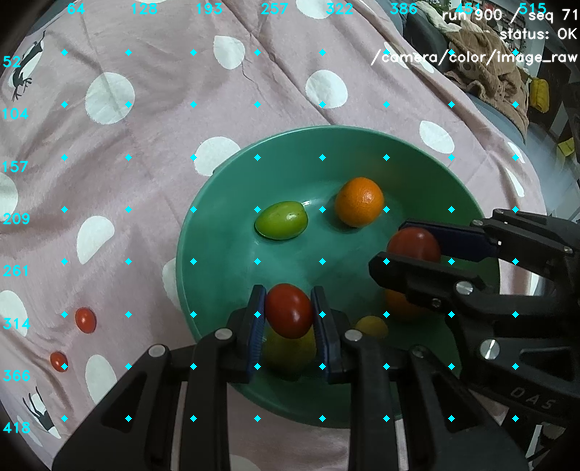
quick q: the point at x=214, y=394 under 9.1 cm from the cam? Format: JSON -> {"answer": true}
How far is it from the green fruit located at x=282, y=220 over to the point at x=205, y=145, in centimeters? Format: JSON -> {"answer_cm": 18.4}
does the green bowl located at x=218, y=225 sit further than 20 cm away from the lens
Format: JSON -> {"answer": false}
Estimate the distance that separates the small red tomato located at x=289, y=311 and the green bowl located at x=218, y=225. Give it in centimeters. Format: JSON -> {"answer_cm": 8.4}
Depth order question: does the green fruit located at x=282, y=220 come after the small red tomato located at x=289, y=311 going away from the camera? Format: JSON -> {"answer": true}
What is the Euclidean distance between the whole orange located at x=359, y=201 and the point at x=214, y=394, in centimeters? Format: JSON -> {"answer_cm": 16.6}
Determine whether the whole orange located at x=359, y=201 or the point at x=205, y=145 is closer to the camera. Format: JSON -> {"answer": "whole orange located at x=359, y=201"}
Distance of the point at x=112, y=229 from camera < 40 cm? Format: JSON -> {"answer": true}
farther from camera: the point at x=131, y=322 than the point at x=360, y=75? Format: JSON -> {"answer": false}
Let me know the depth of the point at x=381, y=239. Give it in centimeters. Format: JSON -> {"answer_cm": 19.4}
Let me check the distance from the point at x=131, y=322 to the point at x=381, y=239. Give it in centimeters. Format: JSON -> {"answer_cm": 25.6}
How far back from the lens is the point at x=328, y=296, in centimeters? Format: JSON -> {"answer_cm": 17.2}
